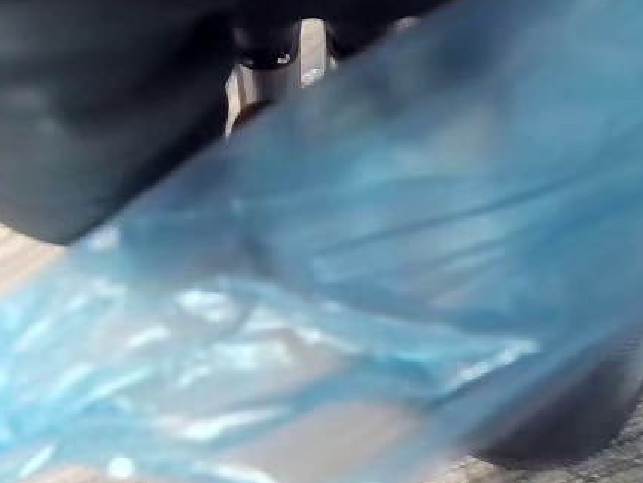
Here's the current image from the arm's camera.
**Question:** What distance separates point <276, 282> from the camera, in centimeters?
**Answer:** about 7.9 cm

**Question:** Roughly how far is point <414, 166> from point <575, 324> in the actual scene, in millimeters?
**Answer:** about 55 mm

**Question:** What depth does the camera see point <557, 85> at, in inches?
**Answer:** about 3.7 in

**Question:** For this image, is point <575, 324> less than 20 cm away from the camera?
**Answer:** yes

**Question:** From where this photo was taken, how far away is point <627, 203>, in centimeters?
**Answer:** about 10.5 cm

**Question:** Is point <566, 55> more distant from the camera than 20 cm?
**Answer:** no

